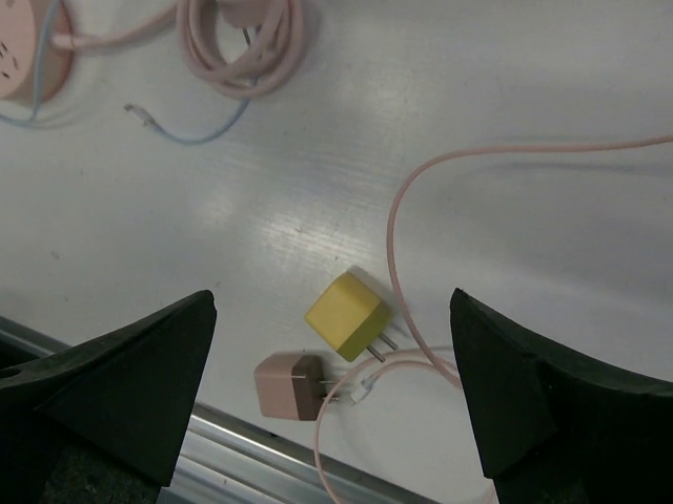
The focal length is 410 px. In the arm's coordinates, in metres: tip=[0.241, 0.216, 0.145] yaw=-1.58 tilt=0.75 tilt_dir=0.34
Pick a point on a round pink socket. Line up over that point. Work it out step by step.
Round pink socket: pixel (26, 53)
Where the gripper would land: (400, 242)
Gap right in the image ≈ -0.268 m
Gap up in the image ≈ 0.133 m
Image right, in the arm's axes = (cos(yaw), sin(yaw)) = (cos(-1.58), sin(-1.58)) = (-0.009, -1.000)
Image up, in the arm's axes = (-sin(yaw), cos(yaw)) = (1.000, -0.009)
Move = gap right × image right + gap up × image up = -0.268 × (-0.009, -1.000) + 0.133 × (1.000, -0.009) = (0.135, 0.267) m
New position = tip + move = (0.241, 0.216) + (0.135, 0.267) = (0.376, 0.483) m
Distance to move = √(0.135² + 0.267²) = 0.299 m
Lined up to begin with (within 0.02 m)? 0.299 ≥ 0.02, so no
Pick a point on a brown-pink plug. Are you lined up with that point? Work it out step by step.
Brown-pink plug: pixel (289, 385)
Where the gripper would land: (400, 242)
Gap right in the image ≈ -0.071 m
Gap up in the image ≈ -0.102 m
Image right, in the arm's axes = (cos(yaw), sin(yaw)) = (cos(-1.58), sin(-1.58)) = (-0.009, -1.000)
Image up, in the arm's axes = (-sin(yaw), cos(yaw)) = (1.000, -0.009)
Move = gap right × image right + gap up × image up = -0.071 × (-0.009, -1.000) + (-0.102) × (1.000, -0.009) = (-0.101, 0.072) m
New position = tip + move = (0.241, 0.216) + (-0.101, 0.072) = (0.140, 0.288) m
Distance to move = √((-0.101)² + 0.072²) = 0.124 m
Lined up (within 0.02 m)? 0.124 ≥ 0.02, so no
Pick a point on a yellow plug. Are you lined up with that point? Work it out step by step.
Yellow plug: pixel (347, 313)
Where the gripper would land: (400, 242)
Gap right in the image ≈ -0.029 m
Gap up in the image ≈ -0.043 m
Image right, in the arm's axes = (cos(yaw), sin(yaw)) = (cos(-1.58), sin(-1.58)) = (-0.009, -1.000)
Image up, in the arm's axes = (-sin(yaw), cos(yaw)) = (1.000, -0.009)
Move = gap right × image right + gap up × image up = -0.029 × (-0.009, -1.000) + (-0.043) × (1.000, -0.009) = (-0.043, 0.029) m
New position = tip + move = (0.241, 0.216) + (-0.043, 0.029) = (0.198, 0.245) m
Distance to move = √((-0.043)² + 0.029²) = 0.052 m
Lined up (within 0.02 m)? 0.052 ≥ 0.02, so no
